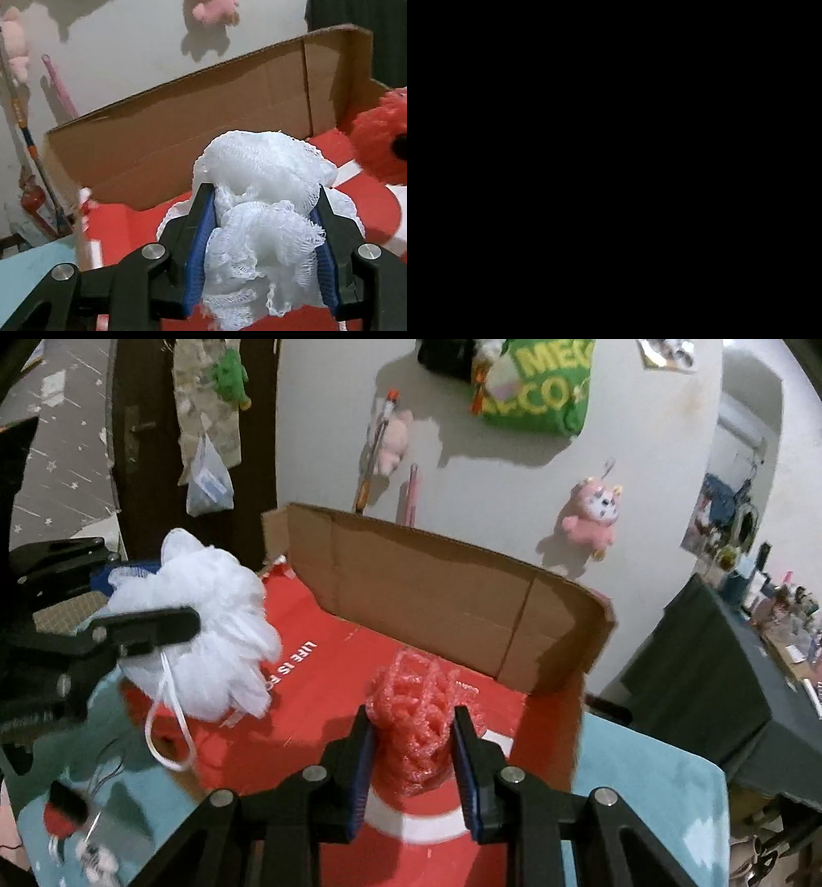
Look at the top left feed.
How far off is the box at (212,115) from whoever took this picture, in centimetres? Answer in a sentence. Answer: Relative to the camera, the box at (212,115) sits at a depth of 31.7cm.
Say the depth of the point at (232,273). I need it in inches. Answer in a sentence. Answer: Relative to the camera, the point at (232,273) sits at a depth of 3.7in.
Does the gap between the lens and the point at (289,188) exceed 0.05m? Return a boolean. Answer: true
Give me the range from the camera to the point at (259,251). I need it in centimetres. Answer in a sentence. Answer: The point at (259,251) lies at roughly 9.5cm from the camera.
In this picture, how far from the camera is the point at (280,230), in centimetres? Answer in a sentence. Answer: The z-distance from the camera to the point at (280,230) is 9.0cm.
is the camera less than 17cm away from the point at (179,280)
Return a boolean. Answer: true
